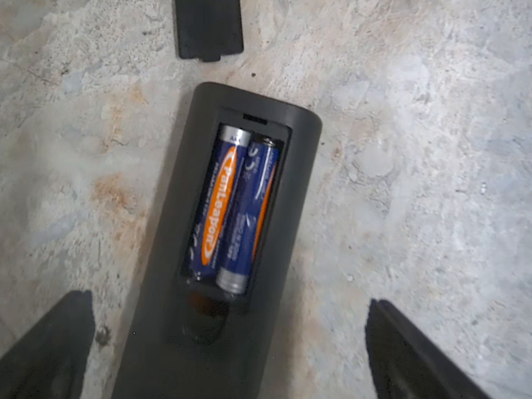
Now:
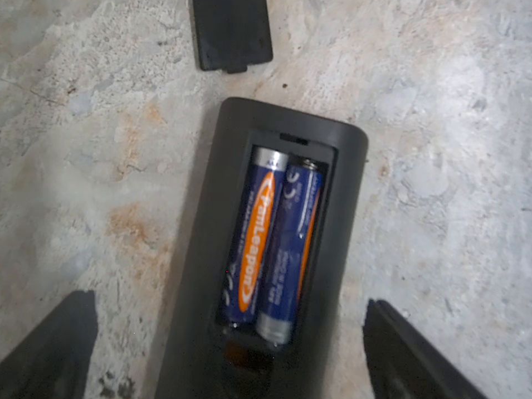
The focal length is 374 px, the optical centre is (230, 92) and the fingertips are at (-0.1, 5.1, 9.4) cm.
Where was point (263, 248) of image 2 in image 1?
[224, 212]
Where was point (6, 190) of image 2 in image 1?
[3, 157]
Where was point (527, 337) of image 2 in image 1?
[455, 302]
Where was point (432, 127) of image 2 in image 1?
[381, 116]
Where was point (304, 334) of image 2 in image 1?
[257, 286]
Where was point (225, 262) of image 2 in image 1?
[191, 223]
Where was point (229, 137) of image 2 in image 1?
[199, 117]
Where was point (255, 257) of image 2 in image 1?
[217, 219]
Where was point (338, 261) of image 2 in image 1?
[290, 227]
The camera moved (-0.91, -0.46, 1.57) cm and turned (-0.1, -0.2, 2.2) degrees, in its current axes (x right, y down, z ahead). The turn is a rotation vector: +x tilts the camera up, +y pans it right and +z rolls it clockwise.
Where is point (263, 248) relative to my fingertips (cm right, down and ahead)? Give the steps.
Match in image 1: (224, 212)
Lens distortion: small
With the camera's turn undone = (224, 212) rotated by (0.1, 0.2, -2.2) degrees = (230, 211)
Disparity in y = 211 - 248 = -37 px
Pixels from centre = 211 - 92 = 119 px
Depth = (focal length * move down - pixels from centre * move ahead) / disparity = (374 * (-0.46) - 119 * 1.57) / (-37) = (-172.04 - 186.83) / (-37) = -358.87 / (-37) = 9.7 cm
Right of the camera ~ 0.9 cm
Down from the camera ~ 3.8 cm
From the fingertips = (right, down, depth) - fingertips = (0.9, 3.8, 9.7) - (-0.1, 5.1, 9.4) = (1.0, -1.3, 0.3) cm
Between the fingers? maybe
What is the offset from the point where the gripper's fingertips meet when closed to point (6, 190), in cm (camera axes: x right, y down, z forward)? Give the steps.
Match in image 1: (3, 157)
Lens distortion: small
With the camera's turn undone = (3, 157) rotated by (0.1, 0.2, -2.2) degrees = (7, 165)
Disparity in y = 165 - 190 = -25 px
Pixels from centre = 165 - 92 = 73 px
Depth = (focal length * move down - pixels from centre * move ahead) / disparity = (374 * (-0.46) - 73 * 1.57) / (-25) = (-172.04 - 114.61) / (-25) = -286.65 / (-25) = 11.5 cm
Right of the camera ~ -6.9 cm
Down from the camera ~ 2.8 cm
From the fingertips = (right, down, depth) - fingertips = (-6.9, 2.8, 11.5) - (-0.1, 5.1, 9.4) = (-6.8, -2.3, 2.1) cm
Between the fingers? no
